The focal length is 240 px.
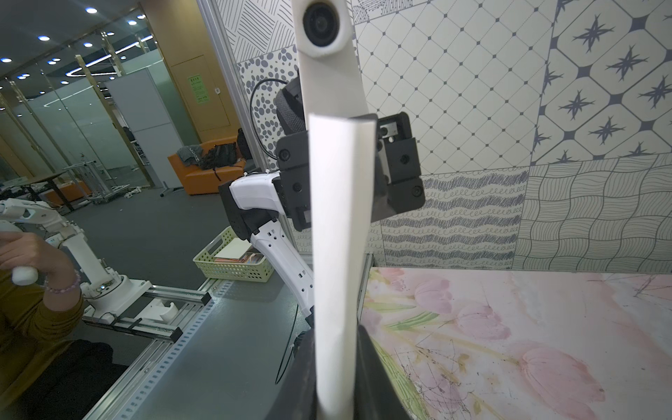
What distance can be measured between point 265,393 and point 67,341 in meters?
0.721

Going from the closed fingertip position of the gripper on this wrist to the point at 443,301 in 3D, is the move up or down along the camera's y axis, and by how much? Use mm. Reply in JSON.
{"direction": "down", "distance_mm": 174}

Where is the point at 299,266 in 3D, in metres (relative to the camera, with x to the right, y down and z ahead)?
(-0.069, 0.118, 0.487)

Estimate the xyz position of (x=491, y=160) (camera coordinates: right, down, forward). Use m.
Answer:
(0.375, -0.099, 0.557)

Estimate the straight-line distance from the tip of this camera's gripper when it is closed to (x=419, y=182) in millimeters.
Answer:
114

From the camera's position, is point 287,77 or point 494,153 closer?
point 494,153

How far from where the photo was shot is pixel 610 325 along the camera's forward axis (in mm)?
463

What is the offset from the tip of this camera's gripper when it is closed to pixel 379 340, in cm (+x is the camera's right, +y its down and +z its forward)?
(10.8, 24.1, 44.7)

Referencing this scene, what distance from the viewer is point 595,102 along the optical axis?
459 millimetres

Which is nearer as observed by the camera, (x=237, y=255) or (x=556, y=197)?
(x=556, y=197)

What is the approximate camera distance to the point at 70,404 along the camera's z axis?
0.608m

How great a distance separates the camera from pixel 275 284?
77.2 cm

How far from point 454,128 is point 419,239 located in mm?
315

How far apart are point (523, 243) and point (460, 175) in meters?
0.258

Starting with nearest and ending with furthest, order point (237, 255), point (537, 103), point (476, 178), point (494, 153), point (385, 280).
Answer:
point (537, 103), point (494, 153), point (476, 178), point (385, 280), point (237, 255)

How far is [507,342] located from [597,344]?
0.485 ft

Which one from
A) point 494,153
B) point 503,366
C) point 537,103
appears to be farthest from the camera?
point 494,153

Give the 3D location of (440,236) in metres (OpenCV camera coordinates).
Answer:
(0.316, 0.086, 0.691)

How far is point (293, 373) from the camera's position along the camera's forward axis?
0.069m

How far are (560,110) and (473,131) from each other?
0.511 ft

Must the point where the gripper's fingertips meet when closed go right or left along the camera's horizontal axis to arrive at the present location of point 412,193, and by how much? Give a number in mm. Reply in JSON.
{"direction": "right", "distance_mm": 56}

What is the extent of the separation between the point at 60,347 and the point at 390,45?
120.5cm

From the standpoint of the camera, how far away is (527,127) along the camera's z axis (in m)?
0.508

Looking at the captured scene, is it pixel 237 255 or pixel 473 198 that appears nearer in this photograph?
pixel 473 198

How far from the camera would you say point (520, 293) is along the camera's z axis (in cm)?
56.0

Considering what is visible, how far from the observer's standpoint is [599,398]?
0.382 m

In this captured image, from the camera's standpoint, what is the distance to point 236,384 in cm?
53.3
